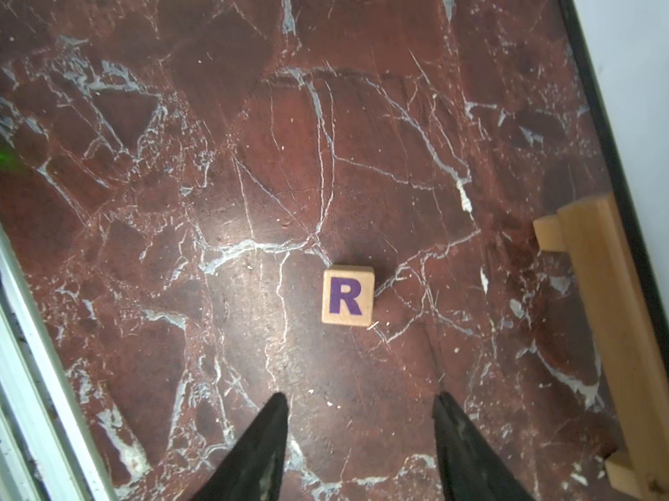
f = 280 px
If we only count the gripper's forward direction, how far is the wooden stand located at x=582, y=232 from the fingertips, in centimeters?

6.1 cm

To get the tool pointing straight at the wooden stand located at x=582, y=232, which way do I go and by how much, in centimeters?

right 10.5 cm and up 3.3 cm

